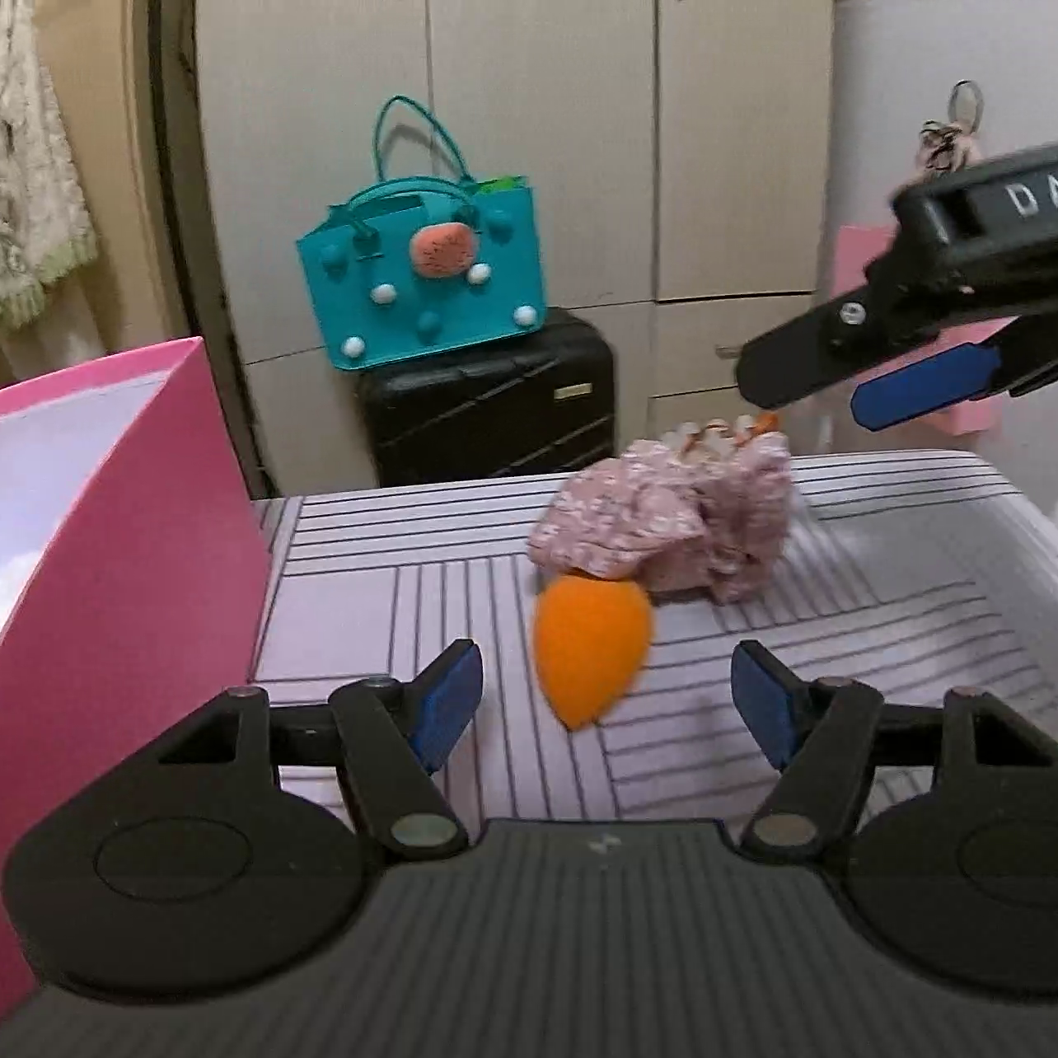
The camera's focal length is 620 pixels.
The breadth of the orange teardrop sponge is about 3.5cm.
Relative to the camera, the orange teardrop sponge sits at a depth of 18.8cm.
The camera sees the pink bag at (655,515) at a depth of 19.7cm.
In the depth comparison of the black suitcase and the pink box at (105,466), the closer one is the pink box.
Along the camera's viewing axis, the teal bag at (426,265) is 67.2cm out.
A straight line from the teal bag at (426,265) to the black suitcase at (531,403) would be 23.5cm long.
